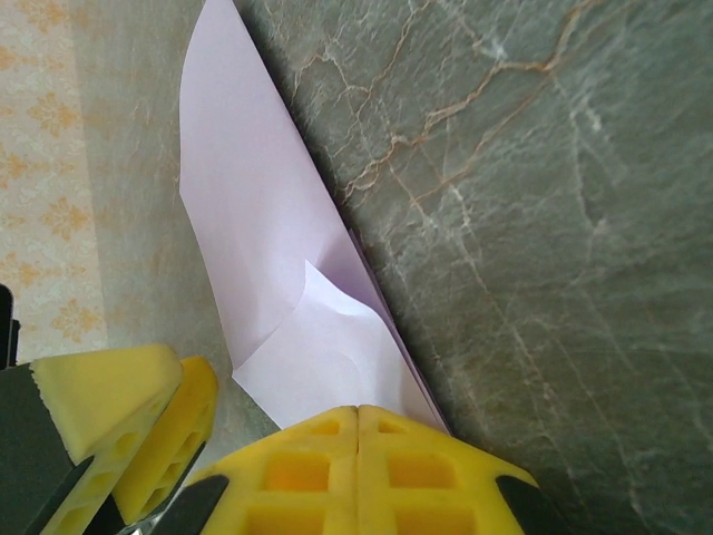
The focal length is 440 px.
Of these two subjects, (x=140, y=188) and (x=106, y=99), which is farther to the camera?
(x=106, y=99)

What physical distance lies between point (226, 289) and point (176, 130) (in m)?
0.095

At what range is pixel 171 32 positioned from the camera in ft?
0.674

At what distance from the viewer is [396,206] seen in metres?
0.088

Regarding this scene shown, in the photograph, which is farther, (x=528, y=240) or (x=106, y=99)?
(x=106, y=99)

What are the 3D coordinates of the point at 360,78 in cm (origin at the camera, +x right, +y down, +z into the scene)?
(0.0, -4.0, 9.3)

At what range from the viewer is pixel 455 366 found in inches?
3.12

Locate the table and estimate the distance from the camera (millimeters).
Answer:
(535, 223), 64 millimeters

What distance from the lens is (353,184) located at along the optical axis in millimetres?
99

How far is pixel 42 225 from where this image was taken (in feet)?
1.863

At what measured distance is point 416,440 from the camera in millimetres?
75

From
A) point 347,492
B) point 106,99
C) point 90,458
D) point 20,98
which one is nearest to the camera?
point 347,492

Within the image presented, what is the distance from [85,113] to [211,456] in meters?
0.509

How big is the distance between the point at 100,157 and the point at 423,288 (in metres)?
0.483

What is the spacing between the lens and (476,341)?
0.245ft

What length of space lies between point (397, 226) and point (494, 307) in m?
0.027

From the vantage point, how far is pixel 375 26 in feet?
0.287

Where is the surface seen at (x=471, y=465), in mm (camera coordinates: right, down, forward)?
(17, 31, 67)
